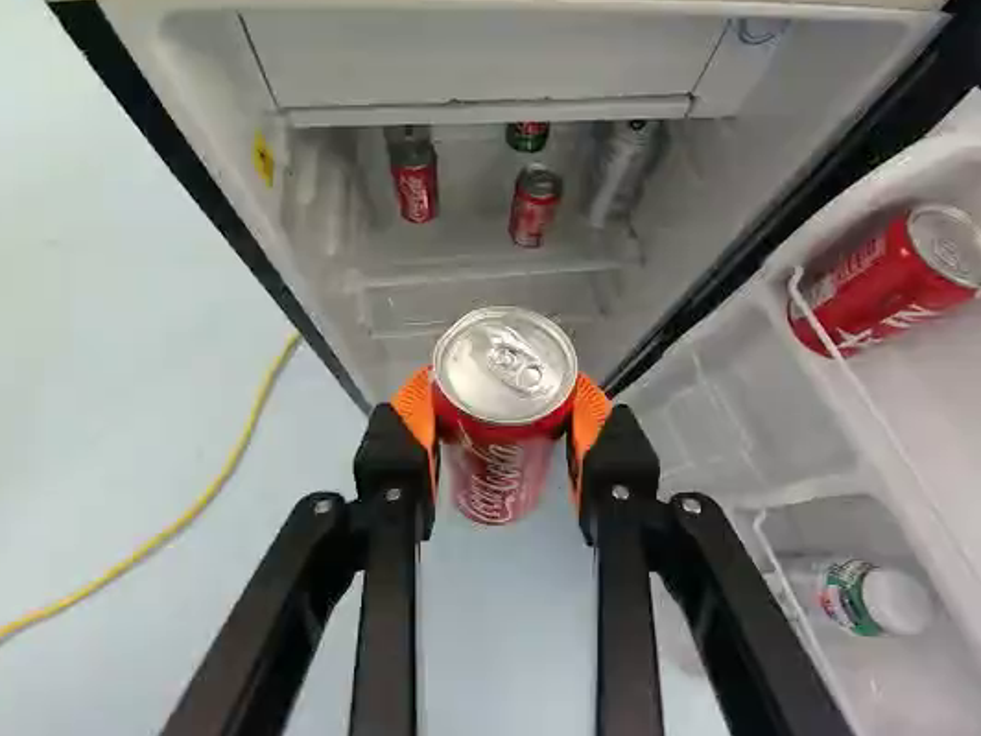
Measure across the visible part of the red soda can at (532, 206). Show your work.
Actual span: about 10.6 cm
Edge pixels: (520, 244), (545, 168)
Apparent span = sqrt((545 - 520)^2 + (244 - 168)^2) = 80 px
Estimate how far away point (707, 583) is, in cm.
10.6
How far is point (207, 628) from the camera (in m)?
0.69
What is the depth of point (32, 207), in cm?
99.3
